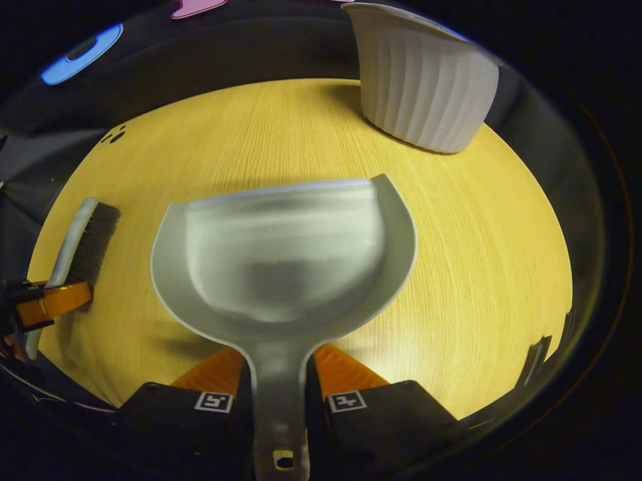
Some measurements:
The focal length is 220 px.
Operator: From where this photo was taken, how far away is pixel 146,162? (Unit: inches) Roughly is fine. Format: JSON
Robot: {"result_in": 11}
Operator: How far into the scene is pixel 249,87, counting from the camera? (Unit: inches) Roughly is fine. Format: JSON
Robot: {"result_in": 15}
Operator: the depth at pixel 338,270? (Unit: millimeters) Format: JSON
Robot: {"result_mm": 173}
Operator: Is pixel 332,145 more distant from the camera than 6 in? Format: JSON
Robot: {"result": true}
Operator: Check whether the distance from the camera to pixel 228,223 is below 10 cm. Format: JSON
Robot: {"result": false}
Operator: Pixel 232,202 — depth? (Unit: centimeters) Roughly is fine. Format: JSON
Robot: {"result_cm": 18}
